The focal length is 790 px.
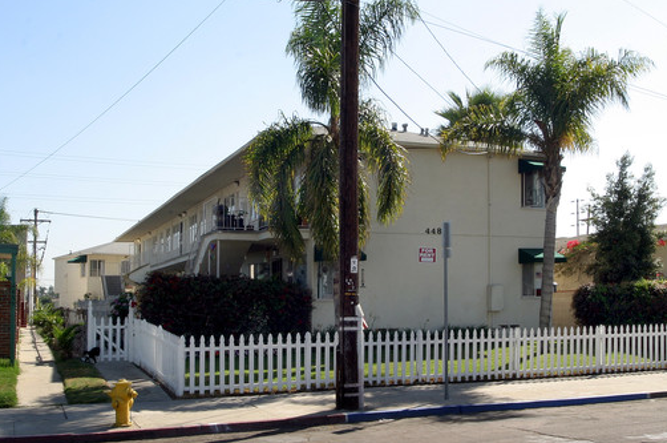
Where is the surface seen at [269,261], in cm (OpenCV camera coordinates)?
(-221, 136, 2723)

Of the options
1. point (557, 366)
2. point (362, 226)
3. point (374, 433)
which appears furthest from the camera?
point (362, 226)

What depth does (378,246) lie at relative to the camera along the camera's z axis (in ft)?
75.4

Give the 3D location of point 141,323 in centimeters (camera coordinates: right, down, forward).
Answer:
(-426, 227, 1769)

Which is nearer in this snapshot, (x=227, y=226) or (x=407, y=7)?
(x=407, y=7)

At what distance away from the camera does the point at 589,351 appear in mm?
17051

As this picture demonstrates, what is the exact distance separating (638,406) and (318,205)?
774cm

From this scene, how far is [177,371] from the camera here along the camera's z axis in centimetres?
1327

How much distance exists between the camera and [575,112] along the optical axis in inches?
737

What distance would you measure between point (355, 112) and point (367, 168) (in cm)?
818

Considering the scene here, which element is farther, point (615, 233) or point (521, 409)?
point (615, 233)

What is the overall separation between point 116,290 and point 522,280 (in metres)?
24.3

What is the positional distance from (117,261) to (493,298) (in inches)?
1713

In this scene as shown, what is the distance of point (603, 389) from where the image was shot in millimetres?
14614

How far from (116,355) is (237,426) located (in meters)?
9.40

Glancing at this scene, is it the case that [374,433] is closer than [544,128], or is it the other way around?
[374,433]

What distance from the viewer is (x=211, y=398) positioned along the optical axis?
1319 cm

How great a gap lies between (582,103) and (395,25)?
4.81 meters

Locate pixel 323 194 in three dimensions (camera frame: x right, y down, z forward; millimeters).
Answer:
(-219, -587, 17479)

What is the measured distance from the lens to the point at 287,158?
60.9 feet

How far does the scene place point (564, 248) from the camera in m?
32.4

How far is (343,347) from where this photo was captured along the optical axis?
40.1 feet

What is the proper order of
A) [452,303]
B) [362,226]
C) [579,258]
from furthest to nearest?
[579,258]
[452,303]
[362,226]
